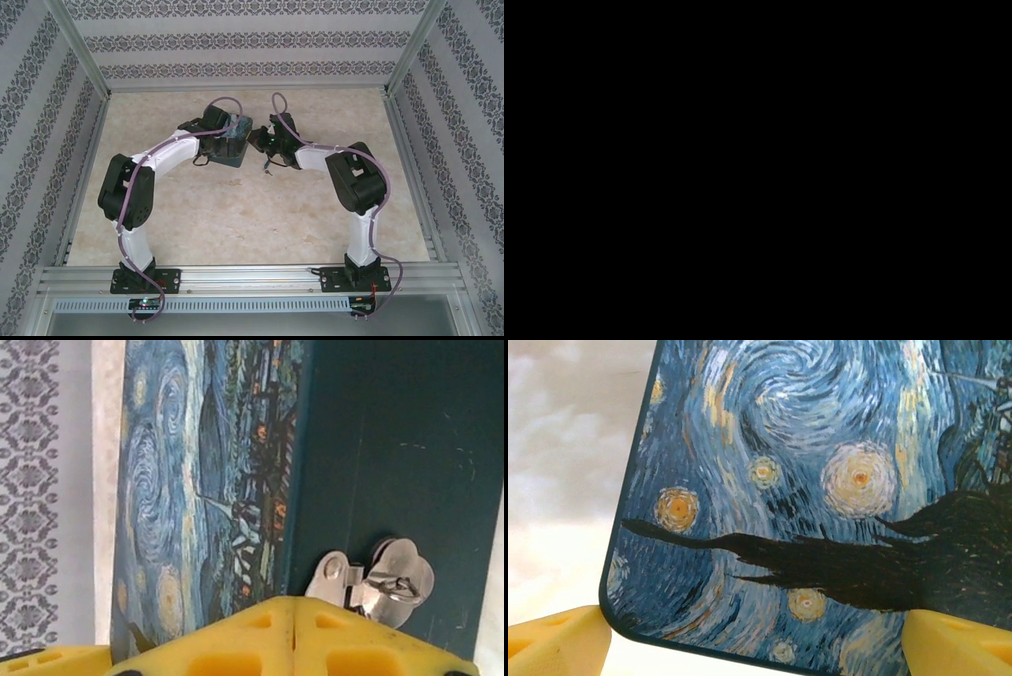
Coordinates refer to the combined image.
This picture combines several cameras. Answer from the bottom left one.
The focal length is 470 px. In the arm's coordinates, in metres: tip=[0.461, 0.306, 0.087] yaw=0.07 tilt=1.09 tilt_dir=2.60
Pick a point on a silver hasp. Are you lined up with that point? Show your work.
Silver hasp: pixel (379, 582)
Where the gripper would land if lowered vertically: (397, 601)
Offset right in the picture: about -0.002 m
Offset up in the picture: about 0.004 m
Picture right, in the arm's axes = (cos(yaw), sin(yaw)) = (cos(0.07), sin(0.07)) = (0.998, 0.070)
Picture up, in the arm's axes = (-sin(yaw), cos(yaw)) = (-0.070, 0.998)
Move = offset right * picture right + offset up * picture up = -0.002 * (0.998, 0.070) + 0.004 * (-0.070, 0.998) = (-0.002, 0.004) m
New position = tip + move = (0.461, 0.306) + (-0.002, 0.004) = (0.459, 0.310) m
Length of the move = sqrt((-0.002)^2 + 0.004^2) = 0.004 m
Lined up (within 0.02 m)? 0.004 < 0.02, so yes
